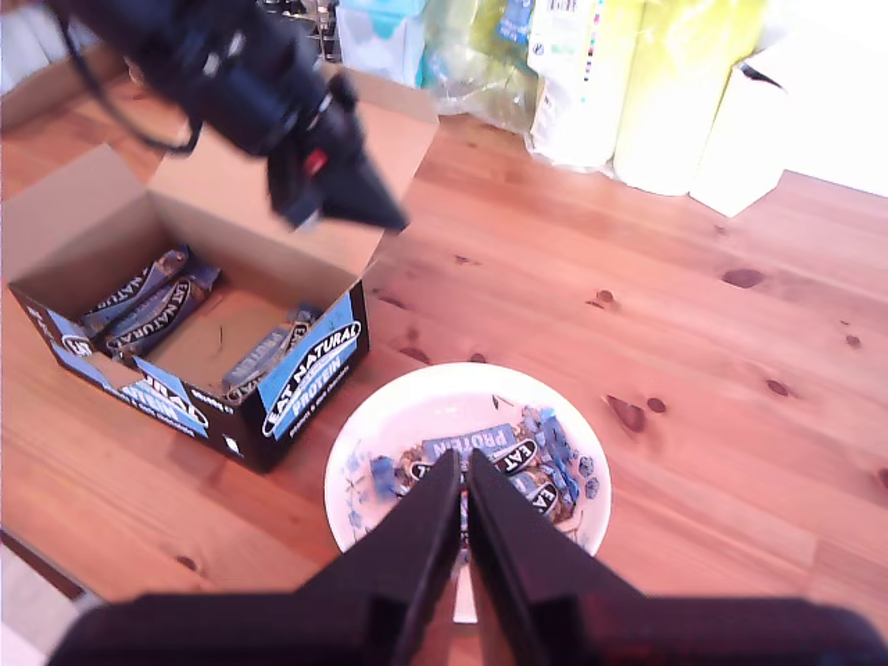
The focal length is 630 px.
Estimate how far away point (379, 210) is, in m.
0.331
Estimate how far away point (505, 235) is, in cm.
66.3
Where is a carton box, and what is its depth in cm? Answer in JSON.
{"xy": [88, 225], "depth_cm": 53.0}
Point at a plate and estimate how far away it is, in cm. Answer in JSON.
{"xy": [458, 398], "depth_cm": 49.3}
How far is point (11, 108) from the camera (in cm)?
81.2
